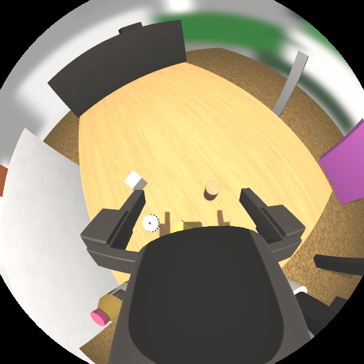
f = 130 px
The camera sees the cylinder near (212, 190) at a depth of 21.2 cm.
From the viewpoint of this photo, the block near (135, 181) is 25.4 cm away.
Checking the gear near (153, 221) against the bottle near (112, 302), the one with less depth is the bottle.
The photo places the spot at pixel (299, 217) at a depth of 21.3 cm.
Between the spot at pixel (257, 88) and the spot at pixel (81, 267), the one that lies farther from the camera is the spot at pixel (257, 88).
The estimated depth of the spot at pixel (76, 93) from the camera is 35.8 cm.
The z-distance from the camera to the spot at pixel (196, 209) is 25.8 cm.
